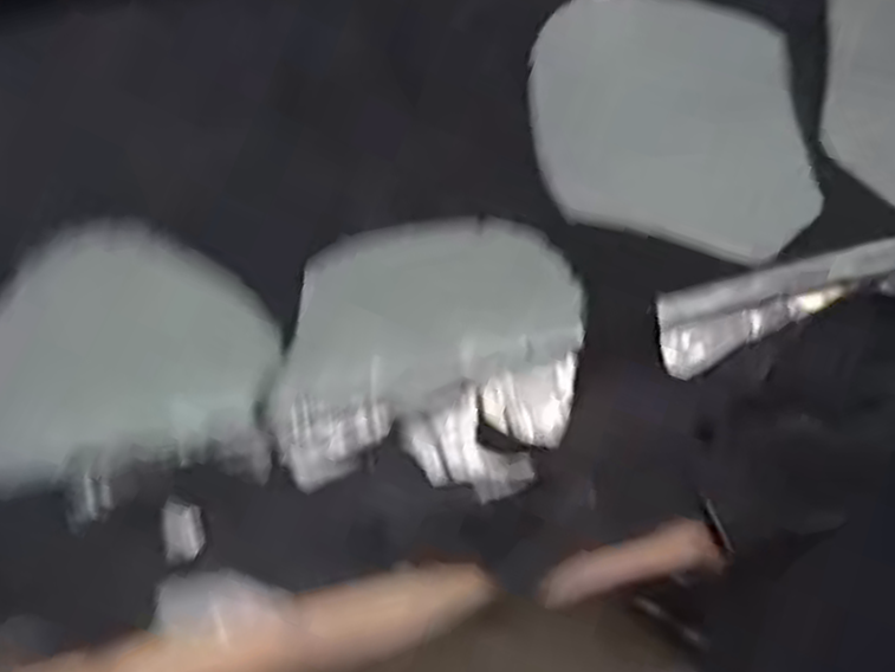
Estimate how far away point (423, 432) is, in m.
0.571
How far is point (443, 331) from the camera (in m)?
0.588
